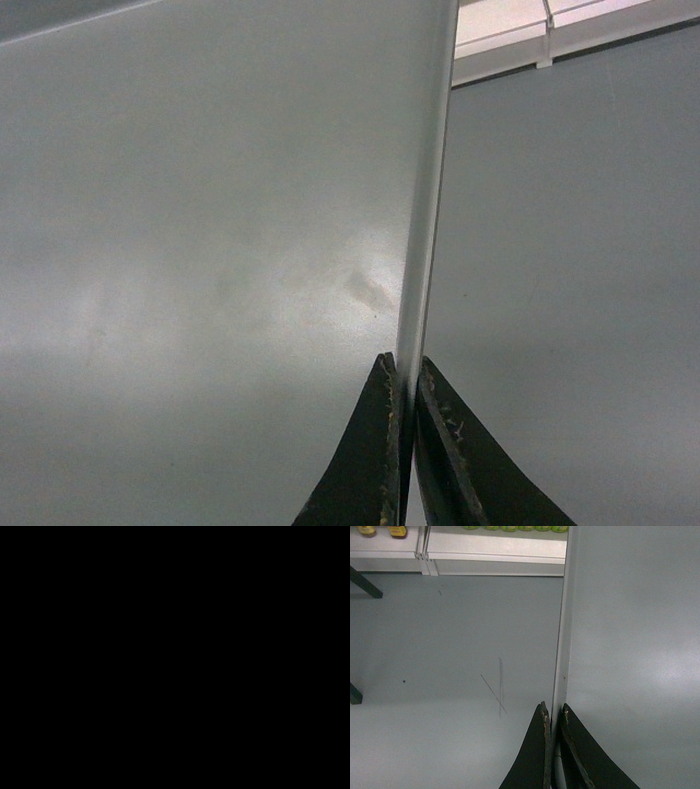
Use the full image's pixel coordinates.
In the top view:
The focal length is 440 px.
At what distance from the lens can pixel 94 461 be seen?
0.416 ft

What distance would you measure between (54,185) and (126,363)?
8.9cm

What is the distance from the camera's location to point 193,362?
12.5cm

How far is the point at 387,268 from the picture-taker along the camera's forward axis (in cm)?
11.3

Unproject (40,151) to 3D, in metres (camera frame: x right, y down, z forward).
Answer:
(-0.133, -0.050, 0.182)

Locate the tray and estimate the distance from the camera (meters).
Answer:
(198, 242), 0.138 meters

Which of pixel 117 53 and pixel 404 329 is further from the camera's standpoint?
pixel 117 53

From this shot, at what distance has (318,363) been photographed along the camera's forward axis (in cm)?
11.2

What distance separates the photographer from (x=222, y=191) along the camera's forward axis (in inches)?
5.56

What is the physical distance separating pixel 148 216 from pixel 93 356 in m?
0.048

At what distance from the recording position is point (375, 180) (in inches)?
4.88

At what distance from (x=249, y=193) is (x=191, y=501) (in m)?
0.088

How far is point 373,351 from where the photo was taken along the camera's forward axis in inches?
4.23

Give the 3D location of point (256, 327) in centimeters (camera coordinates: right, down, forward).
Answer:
(-2.8, 1.5, 12.2)

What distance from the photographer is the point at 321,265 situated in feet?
0.397

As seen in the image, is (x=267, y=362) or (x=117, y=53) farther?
(x=117, y=53)

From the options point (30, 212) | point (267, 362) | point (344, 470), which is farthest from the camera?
point (30, 212)

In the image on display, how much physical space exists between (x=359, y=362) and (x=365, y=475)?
44 millimetres
